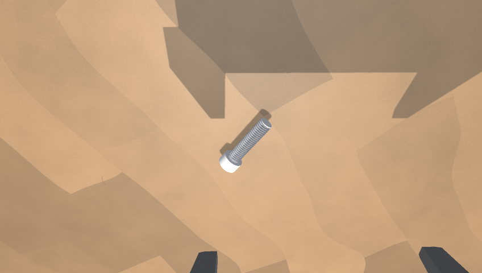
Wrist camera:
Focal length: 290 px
### How much lateral travel brings the tool tip in line with the bolt @ (244, 146)? I need it in centimeters. A rough figure will do. Write numbers in words.
left three centimetres

### What's the planar correction from the current tool axis to the point at (247, 149)? I need it in centimeters. A rough figure will do. Write numbers in words.
left three centimetres, up one centimetre

### Checking alignment with the point at (359, 103): does the arm go left or right?
right

### Figure out the distance from the fingertips to the point at (339, 118). I need it in centimeters. A rough figure will do. Write numbers in words.
eight centimetres

### Up or down, and how much, to bring the fingers in line with the point at (359, 103) in the wrist camera picture? I need it in centimeters. A rough figure will do. Write numbers in words.
up four centimetres

### Along the gripper's pointing direction, would the bolt @ (244, 146) lie beyond a 2.9 centimetres advance?
yep

